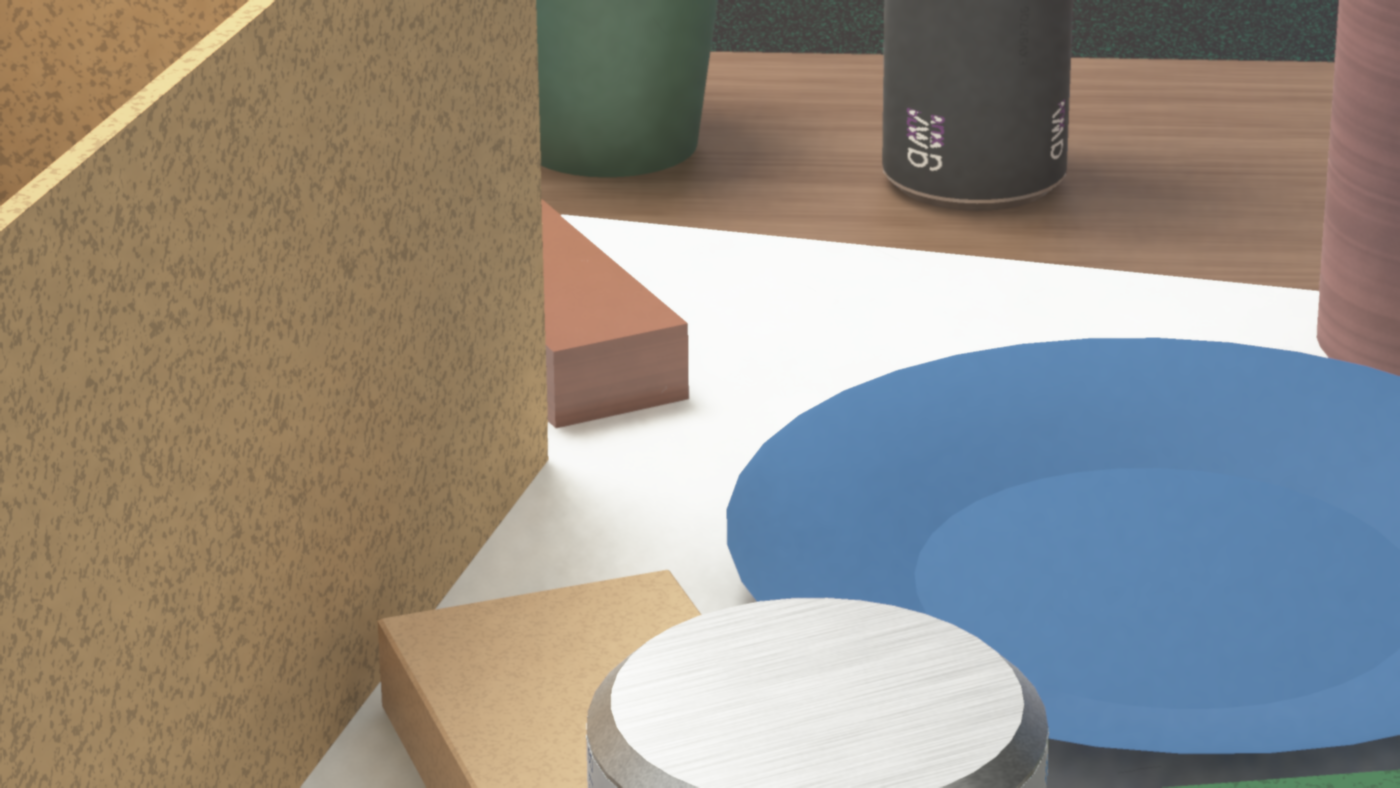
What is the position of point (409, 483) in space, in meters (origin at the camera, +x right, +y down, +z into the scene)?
(-0.064, 0.020, 0.833)

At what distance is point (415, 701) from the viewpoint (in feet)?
2.580

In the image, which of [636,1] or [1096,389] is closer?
[1096,389]

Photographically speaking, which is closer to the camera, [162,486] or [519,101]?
[162,486]

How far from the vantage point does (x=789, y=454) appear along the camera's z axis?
890mm

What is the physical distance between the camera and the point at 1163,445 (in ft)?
3.008

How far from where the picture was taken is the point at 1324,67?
117.1 cm

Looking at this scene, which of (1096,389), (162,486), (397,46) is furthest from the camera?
(1096,389)

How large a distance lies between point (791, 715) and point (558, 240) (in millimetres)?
410

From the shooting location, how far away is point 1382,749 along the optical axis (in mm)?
801

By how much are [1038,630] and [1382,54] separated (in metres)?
0.187

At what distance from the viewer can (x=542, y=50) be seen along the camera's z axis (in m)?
1.079

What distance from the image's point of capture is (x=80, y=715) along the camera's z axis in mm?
680

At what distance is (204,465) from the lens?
2.366ft

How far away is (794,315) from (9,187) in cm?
20.9

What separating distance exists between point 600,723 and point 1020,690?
0.068 metres

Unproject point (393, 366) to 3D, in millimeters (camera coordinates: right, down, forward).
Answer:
(-66, -6, 814)

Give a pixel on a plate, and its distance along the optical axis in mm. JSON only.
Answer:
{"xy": [1114, 531], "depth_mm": 883}
